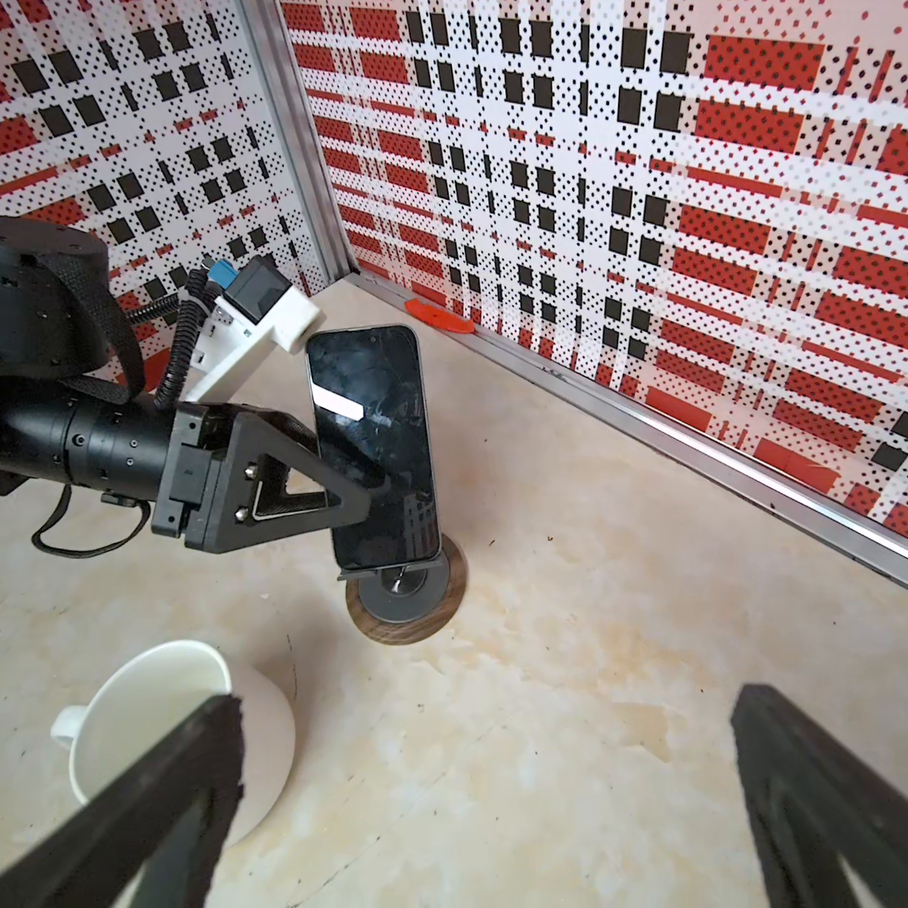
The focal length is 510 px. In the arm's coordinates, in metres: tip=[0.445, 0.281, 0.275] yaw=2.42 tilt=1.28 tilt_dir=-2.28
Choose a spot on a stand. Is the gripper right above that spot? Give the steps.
Stand: pixel (405, 598)
Spot straight below the gripper: below the image
Offset right in the image ≈ -0.074 m
Offset up in the image ≈ 0.172 m
Image right, in the arm's axes = (cos(yaw), sin(yaw)) = (cos(2.42), sin(2.42)) = (-0.751, 0.661)
Image up, in the arm's axes = (-sin(yaw), cos(yaw)) = (-0.661, -0.751)
Move = offset right * image right + offset up * image up = -0.074 * (-0.751, 0.661) + 0.172 * (-0.661, -0.751) = (-0.058, -0.178) m
Target = tip + move = (0.445, 0.281) + (-0.058, -0.178) = (0.387, 0.103) m
Distance to move = sqrt((-0.058)^2 + (-0.178)^2) = 0.187 m
Lined up (within 0.02 m)? 0.187 >= 0.02, so no
